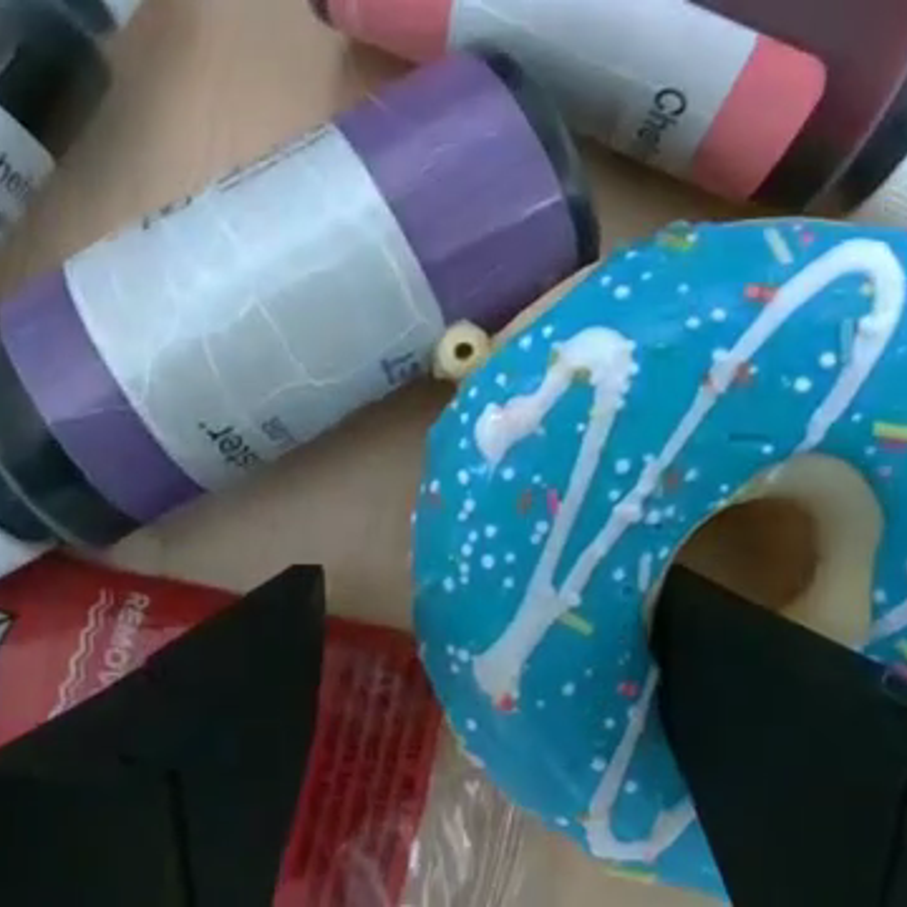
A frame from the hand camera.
In image pixels, stepping by dx = x of the blue-iced doughnut at pixel (855, 479) minus x of the purple-labelled bottle at pixel (228, 326) moves you which way, left or right?
[A] left
[B] right
[B] right
After a horizontal flip of the picture, which one should I tell a viewer is the rightmost, the blue-iced doughnut at pixel (855, 479) or the purple-labelled bottle at pixel (228, 326)?
[A] the blue-iced doughnut
[B] the purple-labelled bottle
[B] the purple-labelled bottle
